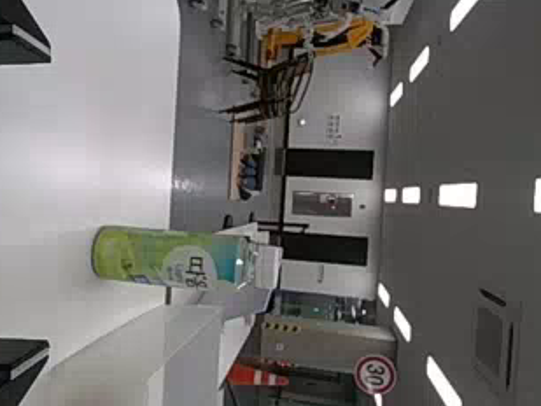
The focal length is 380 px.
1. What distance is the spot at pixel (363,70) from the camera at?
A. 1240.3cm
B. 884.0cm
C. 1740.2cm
B
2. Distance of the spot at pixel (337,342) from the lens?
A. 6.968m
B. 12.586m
A
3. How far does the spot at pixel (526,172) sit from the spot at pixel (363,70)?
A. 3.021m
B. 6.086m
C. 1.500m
B
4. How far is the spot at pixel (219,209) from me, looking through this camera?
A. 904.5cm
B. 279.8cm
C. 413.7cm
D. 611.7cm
C
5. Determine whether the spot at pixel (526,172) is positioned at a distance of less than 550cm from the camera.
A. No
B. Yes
B
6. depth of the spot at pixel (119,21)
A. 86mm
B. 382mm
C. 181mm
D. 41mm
B
